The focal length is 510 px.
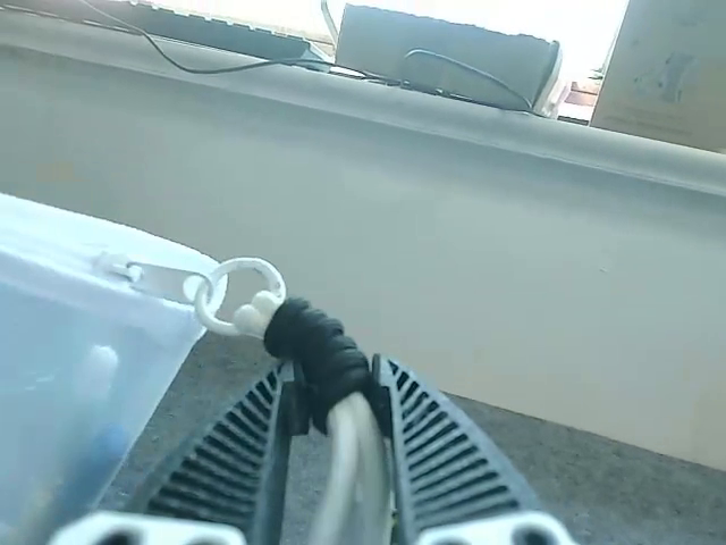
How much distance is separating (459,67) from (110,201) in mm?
355

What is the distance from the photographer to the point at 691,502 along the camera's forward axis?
41.1 centimetres

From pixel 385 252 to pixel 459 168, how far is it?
0.102 m

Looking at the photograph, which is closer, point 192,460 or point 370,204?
point 192,460

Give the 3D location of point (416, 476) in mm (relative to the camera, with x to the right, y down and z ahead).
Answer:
(7, 35, 87)

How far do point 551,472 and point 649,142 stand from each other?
27.9 cm

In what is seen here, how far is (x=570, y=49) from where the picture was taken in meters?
0.441

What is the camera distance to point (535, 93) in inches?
16.43

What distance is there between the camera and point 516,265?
18.22 inches

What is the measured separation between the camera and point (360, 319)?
49.8 centimetres

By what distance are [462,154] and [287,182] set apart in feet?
0.533

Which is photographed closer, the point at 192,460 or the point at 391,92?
the point at 192,460

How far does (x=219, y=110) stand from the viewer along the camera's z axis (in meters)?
0.468

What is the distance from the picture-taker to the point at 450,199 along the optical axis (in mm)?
458

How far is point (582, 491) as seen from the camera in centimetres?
40.3

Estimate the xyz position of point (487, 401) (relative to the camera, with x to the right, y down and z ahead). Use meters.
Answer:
(0.107, 0.124, 0.496)

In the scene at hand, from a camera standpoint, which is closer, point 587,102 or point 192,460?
point 192,460

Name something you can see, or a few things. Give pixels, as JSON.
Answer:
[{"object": "ring", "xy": [236, 295]}]
